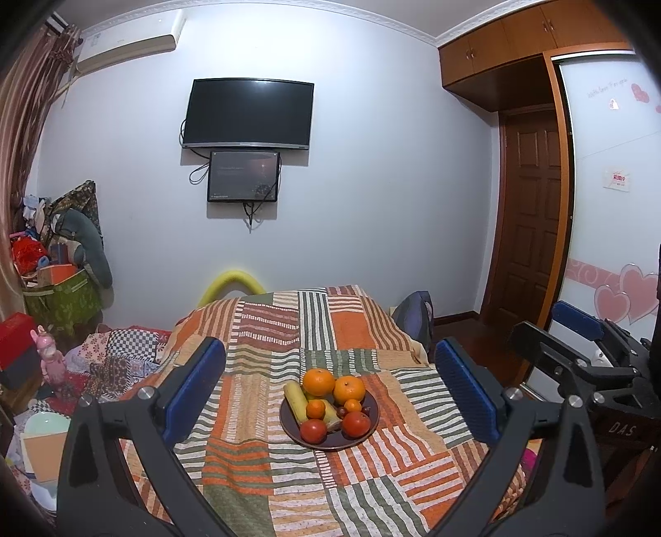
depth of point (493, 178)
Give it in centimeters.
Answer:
I'd say 191.9 centimeters.
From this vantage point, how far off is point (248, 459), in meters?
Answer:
Estimated at 0.316 meters.
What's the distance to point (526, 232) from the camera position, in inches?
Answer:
Approximately 64.4 inches.
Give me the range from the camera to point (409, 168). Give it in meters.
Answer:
Roughly 1.643 meters.
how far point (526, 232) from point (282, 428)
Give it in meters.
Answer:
Estimated: 2.195 meters.
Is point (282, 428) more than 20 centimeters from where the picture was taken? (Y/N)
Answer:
Y
